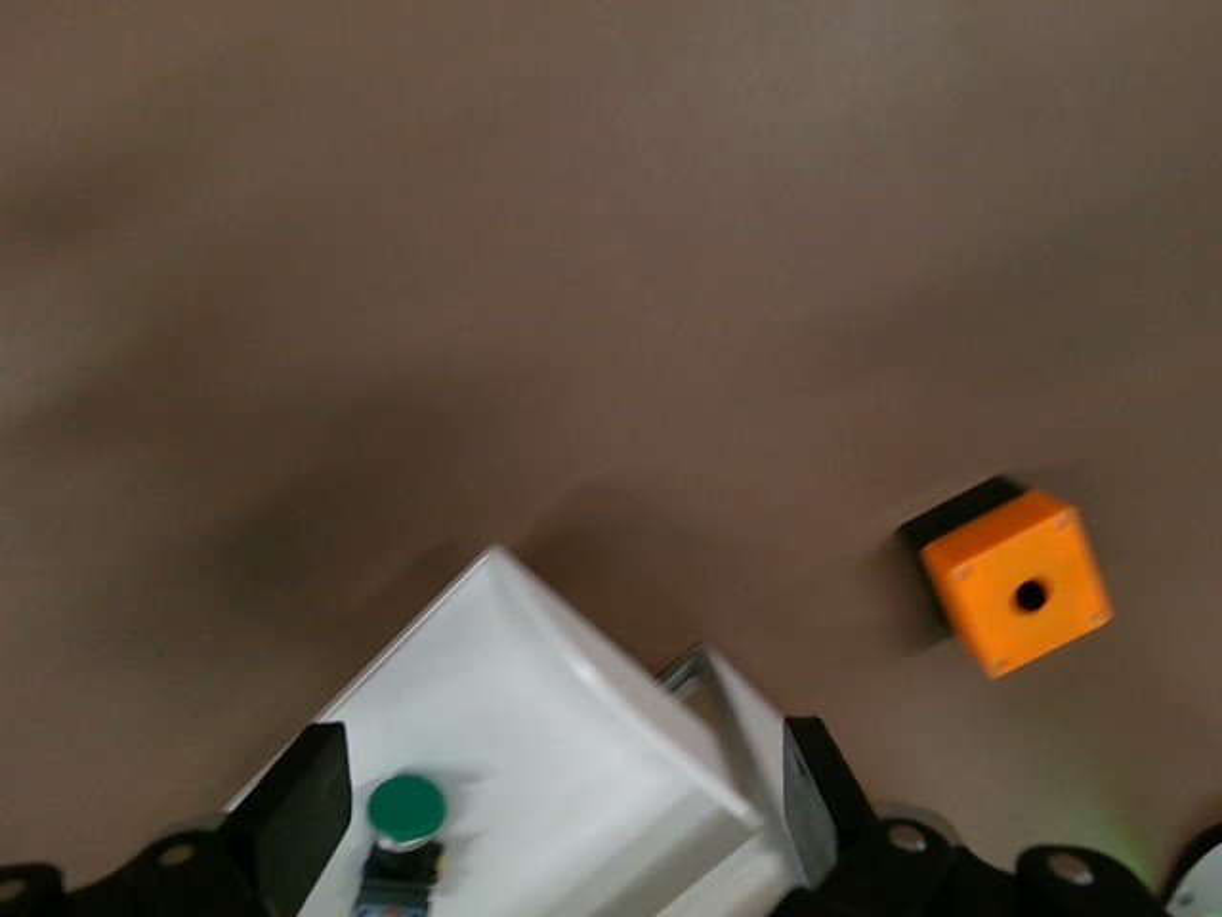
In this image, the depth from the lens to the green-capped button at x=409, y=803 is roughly 37.1 cm.
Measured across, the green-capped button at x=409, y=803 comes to 3.8 cm.
